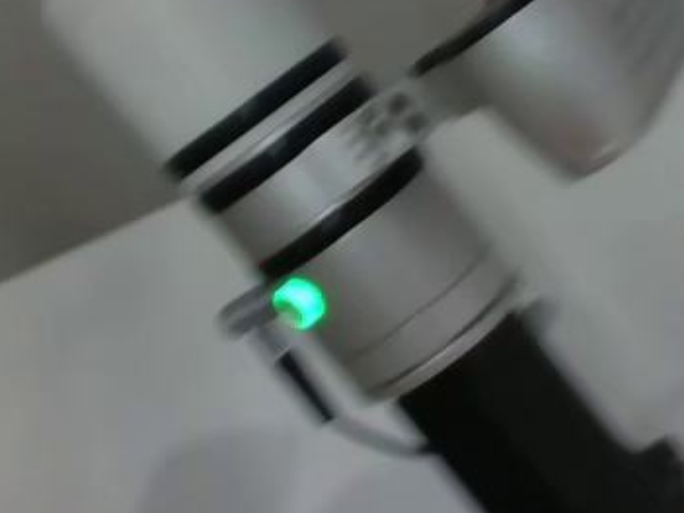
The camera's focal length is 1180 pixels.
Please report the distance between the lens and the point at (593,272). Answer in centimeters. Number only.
59.7

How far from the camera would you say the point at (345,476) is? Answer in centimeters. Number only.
55.9

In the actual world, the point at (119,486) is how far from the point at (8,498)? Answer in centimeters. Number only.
6.6

